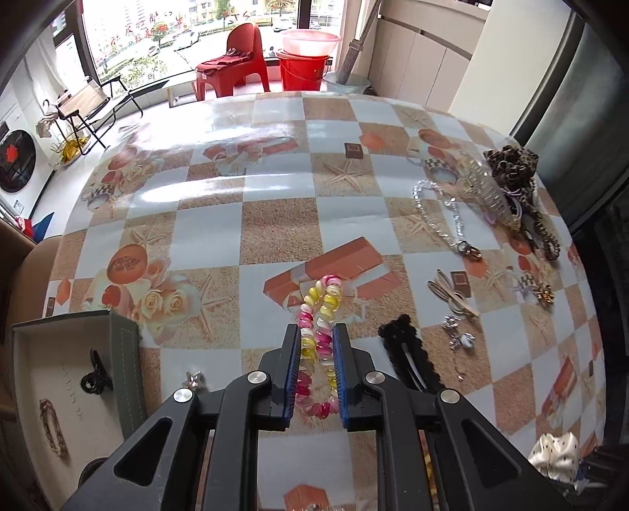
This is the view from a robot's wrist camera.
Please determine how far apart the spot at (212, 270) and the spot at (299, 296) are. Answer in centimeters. 7.2 cm
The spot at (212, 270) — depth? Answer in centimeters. 17.9 cm
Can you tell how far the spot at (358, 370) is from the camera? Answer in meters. 0.081 m
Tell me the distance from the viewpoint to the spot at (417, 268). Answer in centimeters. 19.3 cm
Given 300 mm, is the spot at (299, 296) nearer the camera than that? yes
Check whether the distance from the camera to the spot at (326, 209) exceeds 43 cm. no
